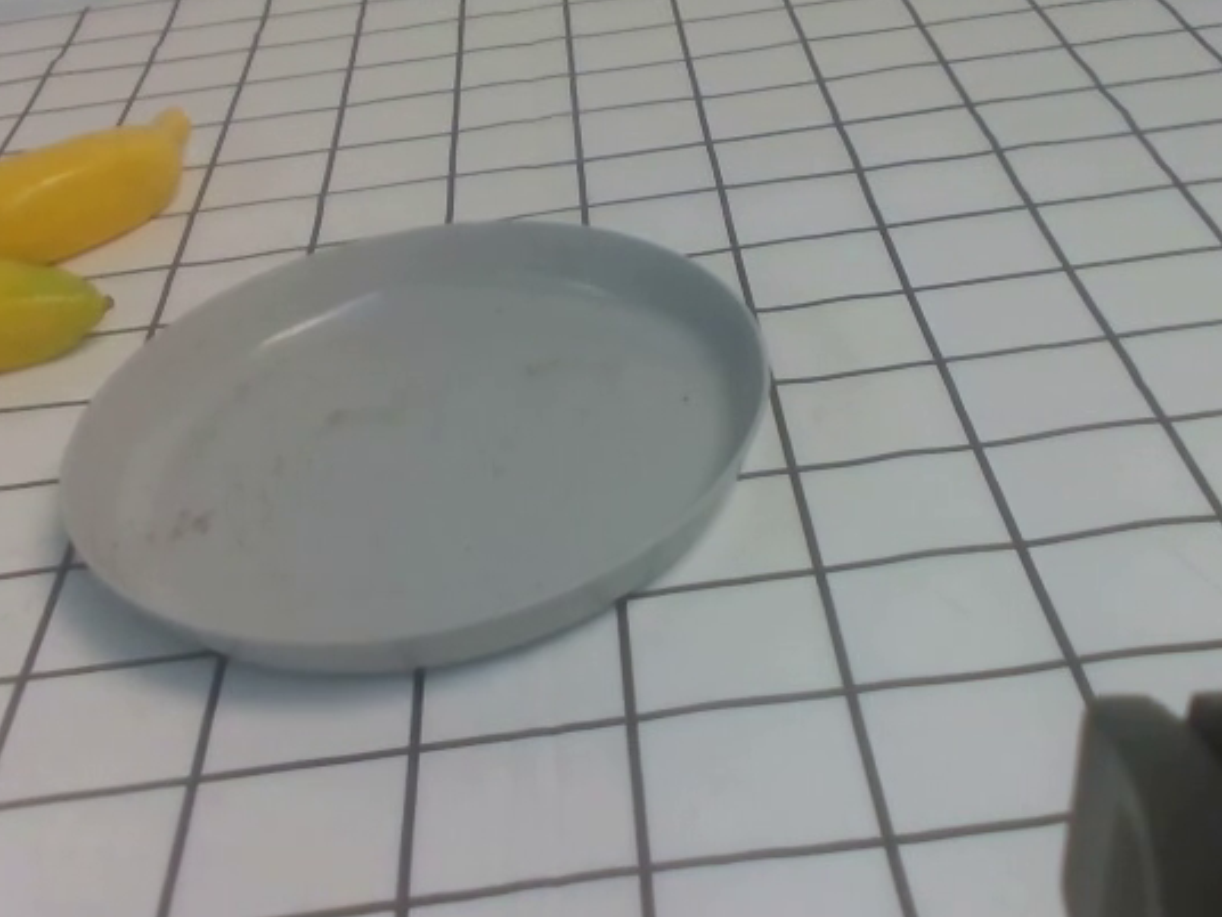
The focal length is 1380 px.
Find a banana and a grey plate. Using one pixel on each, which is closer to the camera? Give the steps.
Banana: pixel (46, 204), depth ≈ 48.1 cm
Grey plate: pixel (416, 448), depth ≈ 38.9 cm
Depths: 38.9 < 48.1
Answer: grey plate
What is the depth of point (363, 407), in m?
0.408
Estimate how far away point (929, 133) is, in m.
0.509
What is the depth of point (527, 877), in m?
0.278
